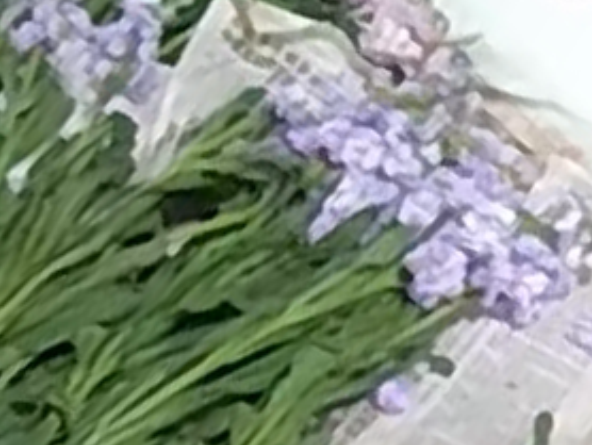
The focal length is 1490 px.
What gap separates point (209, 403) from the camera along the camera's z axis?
82.4 centimetres

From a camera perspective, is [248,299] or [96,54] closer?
[248,299]

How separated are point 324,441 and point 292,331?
6.4 centimetres

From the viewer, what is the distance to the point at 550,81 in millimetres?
1063

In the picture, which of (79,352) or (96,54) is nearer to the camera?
(79,352)

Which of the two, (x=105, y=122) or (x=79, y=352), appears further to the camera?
(x=105, y=122)

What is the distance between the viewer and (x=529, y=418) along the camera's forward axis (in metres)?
0.85

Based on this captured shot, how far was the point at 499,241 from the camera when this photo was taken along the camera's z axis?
35.49 inches

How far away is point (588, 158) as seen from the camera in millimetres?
989

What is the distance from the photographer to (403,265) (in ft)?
2.88

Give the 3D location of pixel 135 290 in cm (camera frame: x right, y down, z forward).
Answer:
(-9.1, 3.8, 86.5)

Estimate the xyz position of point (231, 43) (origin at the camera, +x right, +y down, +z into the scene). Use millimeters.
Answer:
(-44, -120, 1004)

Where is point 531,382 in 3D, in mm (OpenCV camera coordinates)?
(137, 93, 875)

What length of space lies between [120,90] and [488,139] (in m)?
0.24

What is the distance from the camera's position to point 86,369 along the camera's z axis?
82.2cm

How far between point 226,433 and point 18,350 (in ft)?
0.39

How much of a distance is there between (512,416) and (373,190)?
171 mm

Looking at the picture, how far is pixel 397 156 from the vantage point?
37.70 inches

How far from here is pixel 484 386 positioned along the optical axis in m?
0.87

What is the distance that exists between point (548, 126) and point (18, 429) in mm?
428

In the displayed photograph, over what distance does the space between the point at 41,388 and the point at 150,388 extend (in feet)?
0.19
